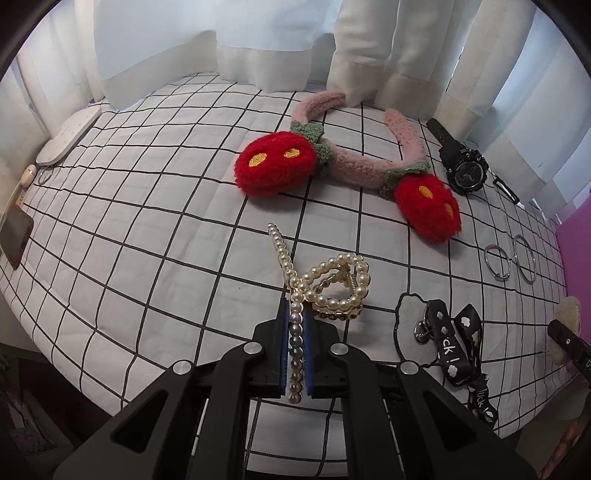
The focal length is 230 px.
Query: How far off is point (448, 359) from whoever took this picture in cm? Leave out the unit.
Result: 11.8
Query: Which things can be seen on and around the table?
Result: There is a pink headband with red strawberry shapes, a string of pearl-like beads, a black watch, two metal rings, a black strap-like keychain, a grid-patterned cloth and white curtains.
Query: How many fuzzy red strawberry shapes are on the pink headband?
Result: There are two fuzzy red strawberry shapes.
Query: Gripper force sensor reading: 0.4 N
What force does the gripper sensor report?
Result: 0.4 N
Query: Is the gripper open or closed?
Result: Closed, or nearly so
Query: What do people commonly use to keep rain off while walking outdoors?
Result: An umbrella
